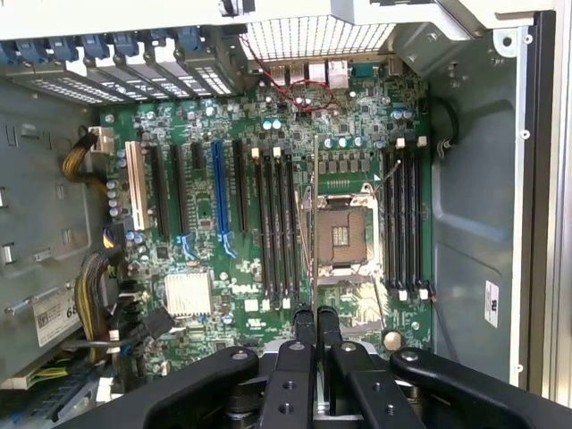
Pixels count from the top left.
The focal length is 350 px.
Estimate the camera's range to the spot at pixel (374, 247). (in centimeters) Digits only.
35.5

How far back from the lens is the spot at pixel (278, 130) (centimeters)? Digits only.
34.3

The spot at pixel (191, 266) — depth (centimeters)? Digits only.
36.3

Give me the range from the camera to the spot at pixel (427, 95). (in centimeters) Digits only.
33.6

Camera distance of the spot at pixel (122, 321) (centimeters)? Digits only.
36.6

